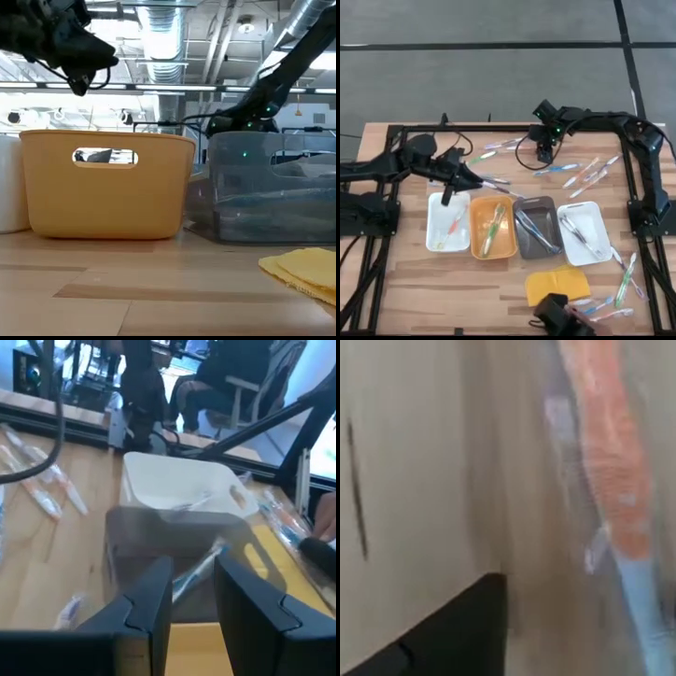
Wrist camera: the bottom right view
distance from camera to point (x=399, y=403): 5 in
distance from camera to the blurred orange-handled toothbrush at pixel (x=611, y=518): 4 in
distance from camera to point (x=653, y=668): 4 in
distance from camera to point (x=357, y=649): 5 in
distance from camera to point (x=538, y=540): 4 in
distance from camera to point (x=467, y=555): 4 in
